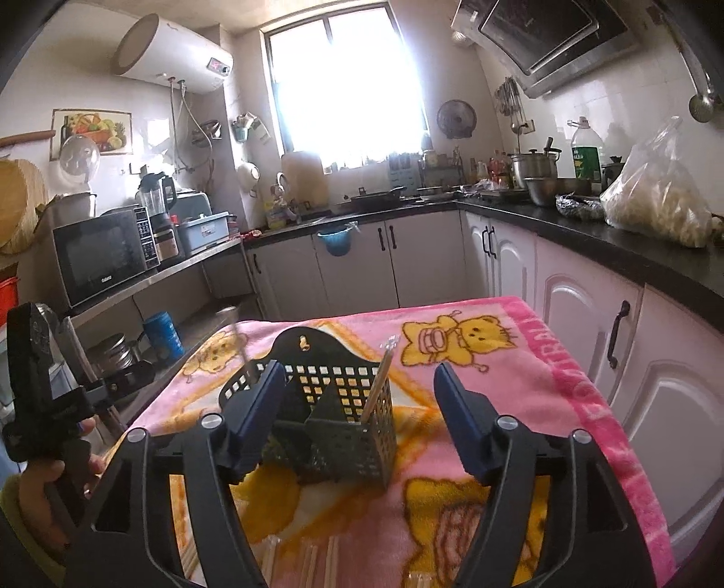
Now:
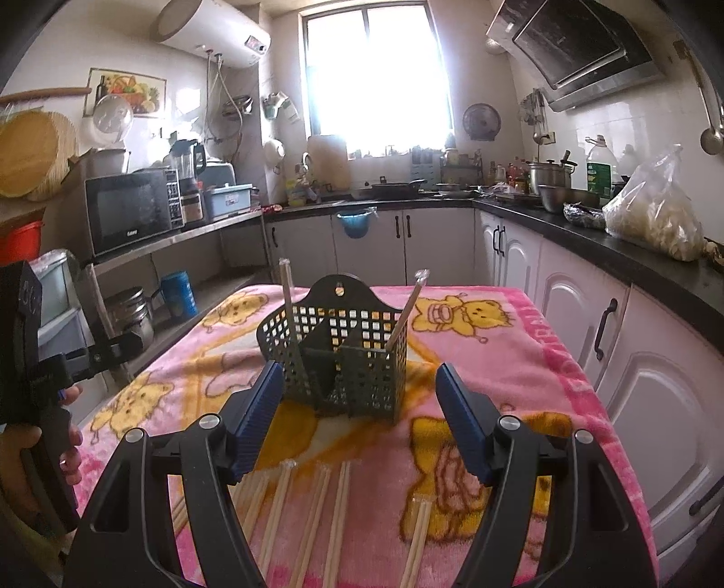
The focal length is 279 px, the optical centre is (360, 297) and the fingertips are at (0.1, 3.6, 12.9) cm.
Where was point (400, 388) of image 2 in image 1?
[389, 449]
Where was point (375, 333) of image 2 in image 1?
[353, 390]
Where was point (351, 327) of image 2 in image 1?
[325, 384]
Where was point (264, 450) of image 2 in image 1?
[246, 522]
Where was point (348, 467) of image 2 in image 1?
[336, 542]
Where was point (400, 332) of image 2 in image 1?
[380, 390]
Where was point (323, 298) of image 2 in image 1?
[288, 354]
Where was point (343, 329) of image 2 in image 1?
[316, 386]
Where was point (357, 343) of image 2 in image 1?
[332, 405]
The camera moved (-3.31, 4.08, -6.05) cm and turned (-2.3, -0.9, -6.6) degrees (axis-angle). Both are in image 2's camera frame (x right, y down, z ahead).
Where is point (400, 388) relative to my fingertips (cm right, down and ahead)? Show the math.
Match in image 1: (389, 449)
Lens distortion: too large to triangulate
Estimated depth: about 32.0 cm
Right of the camera: about 4.9 cm
Down from the camera: about 11.0 cm
Offset = (right, down, depth) - fingertips = (4.9, 11.0, 32.0) - (0.1, 3.6, 12.9) = (4.8, 7.4, 19.1) cm
If I closed now, would that point be between the fingertips? no
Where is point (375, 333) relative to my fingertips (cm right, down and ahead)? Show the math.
Match in image 1: (353, 390)
Lens distortion: small
With the camera's turn undone = (353, 390) rotated by (2.3, 0.9, 6.6) degrees = (348, 377)
Disparity in y = 377 - 333 = 44 px
Pixels from centre = 377 - 297 = 80 px
Depth = (focal length * move down - pixels from centre * move ahead) / disparity = (279 * 4.08 - 80 * (-6.05)) / 44 = (1138.32 - (-484)) / 44 = 1622.32 / 44 = 36.9 cm
Right of the camera = (x - centre x) * depth / focal length = (375 - 360) * 36.9 / 279 = 2.0 cm
Down from the camera = (y - centre y) * depth / focal length = (333 - 297) * 36.9 / 279 = 4.8 cm
Offset = (right, down, depth) - fingertips = (2.0, 4.8, 36.9) - (0.1, 3.6, 12.9) = (1.9, 1.2, 24.0) cm
If I closed now, would that point be between the fingertips? no
